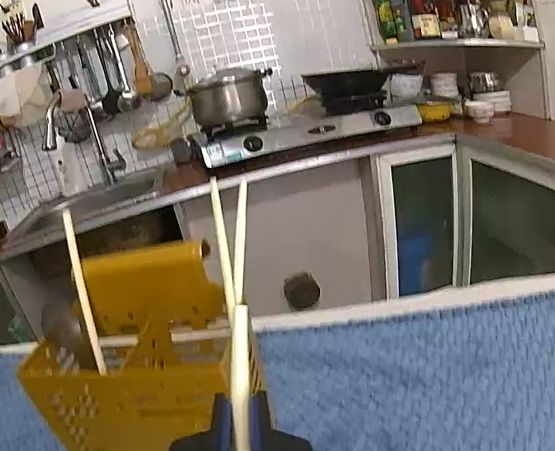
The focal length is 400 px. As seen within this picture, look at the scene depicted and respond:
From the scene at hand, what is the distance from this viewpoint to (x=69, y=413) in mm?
222

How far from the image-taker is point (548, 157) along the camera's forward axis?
0.860 m

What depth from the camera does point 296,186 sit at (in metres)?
1.202

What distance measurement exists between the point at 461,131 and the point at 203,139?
833 mm

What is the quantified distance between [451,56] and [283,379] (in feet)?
6.036

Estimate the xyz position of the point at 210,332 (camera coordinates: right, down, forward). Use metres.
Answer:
(-0.047, 0.075, 0.276)

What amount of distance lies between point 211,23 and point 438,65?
3.344 ft

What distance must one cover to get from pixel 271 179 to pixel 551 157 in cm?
78.9

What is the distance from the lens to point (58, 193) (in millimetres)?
1510

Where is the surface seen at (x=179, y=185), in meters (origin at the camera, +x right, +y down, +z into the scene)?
(-0.276, -0.119, 1.131)

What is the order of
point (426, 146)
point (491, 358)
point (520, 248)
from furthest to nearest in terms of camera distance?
1. point (426, 146)
2. point (520, 248)
3. point (491, 358)

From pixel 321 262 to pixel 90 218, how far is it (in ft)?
2.405

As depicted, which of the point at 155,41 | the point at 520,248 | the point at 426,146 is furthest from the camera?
the point at 155,41

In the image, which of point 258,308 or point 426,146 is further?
point 258,308

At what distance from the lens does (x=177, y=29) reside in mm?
1443

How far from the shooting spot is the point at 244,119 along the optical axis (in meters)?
1.247

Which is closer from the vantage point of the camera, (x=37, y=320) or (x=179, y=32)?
(x=37, y=320)

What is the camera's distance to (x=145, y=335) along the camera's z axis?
0.880 ft

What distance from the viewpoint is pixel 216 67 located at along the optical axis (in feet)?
5.028

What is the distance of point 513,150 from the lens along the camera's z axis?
97.0 centimetres

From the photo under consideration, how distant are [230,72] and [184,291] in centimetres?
109.2

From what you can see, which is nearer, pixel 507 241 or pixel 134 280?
pixel 134 280

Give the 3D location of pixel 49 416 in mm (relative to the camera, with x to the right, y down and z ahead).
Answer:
(-160, 129, 227)
